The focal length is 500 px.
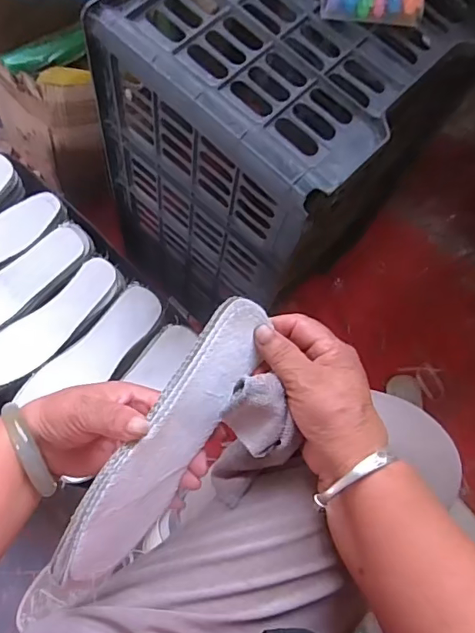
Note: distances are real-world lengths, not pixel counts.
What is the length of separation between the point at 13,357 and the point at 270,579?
0.439 meters

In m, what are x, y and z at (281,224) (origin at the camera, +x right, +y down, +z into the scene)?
(0.039, -0.084, 0.485)

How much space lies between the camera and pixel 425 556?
0.946 ft

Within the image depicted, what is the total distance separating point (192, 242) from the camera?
0.662 metres

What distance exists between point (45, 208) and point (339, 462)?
0.548 metres

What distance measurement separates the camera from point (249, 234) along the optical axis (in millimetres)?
542

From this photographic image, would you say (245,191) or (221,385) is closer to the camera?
(221,385)

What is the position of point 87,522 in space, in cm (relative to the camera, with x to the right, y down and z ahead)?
(-9.5, 13.1, 29.7)

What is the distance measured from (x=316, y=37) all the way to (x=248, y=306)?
0.937 feet

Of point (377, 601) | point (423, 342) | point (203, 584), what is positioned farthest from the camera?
point (423, 342)

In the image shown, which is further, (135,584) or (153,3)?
(153,3)

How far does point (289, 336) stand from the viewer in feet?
1.226

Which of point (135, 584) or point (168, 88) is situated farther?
point (168, 88)

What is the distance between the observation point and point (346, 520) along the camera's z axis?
320 mm

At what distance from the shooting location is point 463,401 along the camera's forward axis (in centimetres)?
88.8

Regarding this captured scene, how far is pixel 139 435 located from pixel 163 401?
0.094ft

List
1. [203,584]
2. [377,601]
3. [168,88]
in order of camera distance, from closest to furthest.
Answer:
[377,601], [203,584], [168,88]

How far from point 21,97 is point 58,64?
112mm

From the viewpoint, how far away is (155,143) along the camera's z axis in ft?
1.782

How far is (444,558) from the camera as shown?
11.19 inches

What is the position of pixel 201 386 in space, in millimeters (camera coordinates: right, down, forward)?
(-26, 49, 339)

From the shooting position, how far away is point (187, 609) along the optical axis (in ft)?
1.079

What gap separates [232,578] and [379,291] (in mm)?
696
